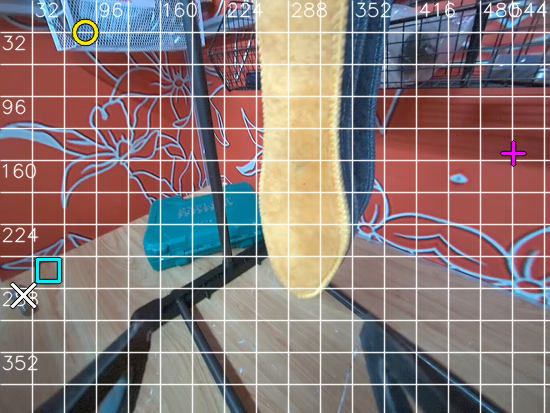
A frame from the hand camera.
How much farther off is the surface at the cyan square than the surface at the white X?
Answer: Approx. 6.6 centimetres.
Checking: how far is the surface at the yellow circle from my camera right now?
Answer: Approx. 33.4 centimetres.
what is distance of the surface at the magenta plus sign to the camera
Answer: Approx. 33.5 centimetres.
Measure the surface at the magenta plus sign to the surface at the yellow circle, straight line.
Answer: Approx. 64.2 centimetres.
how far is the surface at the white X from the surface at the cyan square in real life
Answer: Approx. 7.5 centimetres.
